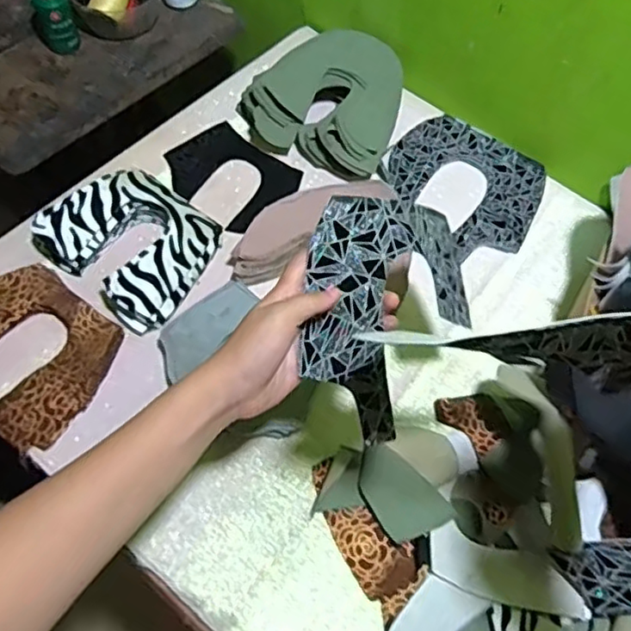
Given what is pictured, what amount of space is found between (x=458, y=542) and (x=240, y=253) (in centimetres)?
34.0

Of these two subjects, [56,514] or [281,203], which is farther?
[281,203]

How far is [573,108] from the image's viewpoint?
64.4 cm

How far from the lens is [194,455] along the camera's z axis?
1.375 ft

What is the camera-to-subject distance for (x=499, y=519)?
0.555 metres

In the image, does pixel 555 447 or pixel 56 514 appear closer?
pixel 56 514

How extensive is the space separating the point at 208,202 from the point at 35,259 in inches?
7.28

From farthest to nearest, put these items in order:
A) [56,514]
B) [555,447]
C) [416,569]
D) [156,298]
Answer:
[156,298]
[416,569]
[555,447]
[56,514]

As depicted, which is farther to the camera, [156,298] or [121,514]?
[156,298]

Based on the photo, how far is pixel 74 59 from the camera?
806 mm

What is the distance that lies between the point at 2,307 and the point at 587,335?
54.2 centimetres

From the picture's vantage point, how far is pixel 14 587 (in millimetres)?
352

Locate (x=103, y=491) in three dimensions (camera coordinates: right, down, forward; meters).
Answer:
(-0.121, 0.100, 0.385)

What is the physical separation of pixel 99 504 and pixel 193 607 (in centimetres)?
19.5

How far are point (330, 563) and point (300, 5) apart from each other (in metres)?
0.684

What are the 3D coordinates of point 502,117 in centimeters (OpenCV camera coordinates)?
(22.7, -24.0, 72.8)

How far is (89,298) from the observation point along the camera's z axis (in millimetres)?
667

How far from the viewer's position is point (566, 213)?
71.9 cm

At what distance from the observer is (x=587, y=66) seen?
60.5 cm

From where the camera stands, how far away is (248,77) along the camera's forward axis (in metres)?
0.766

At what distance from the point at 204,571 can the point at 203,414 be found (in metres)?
0.200

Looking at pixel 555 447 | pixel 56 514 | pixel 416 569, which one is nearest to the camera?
pixel 56 514

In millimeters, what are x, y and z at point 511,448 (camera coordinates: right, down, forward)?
(179, 117, 576)
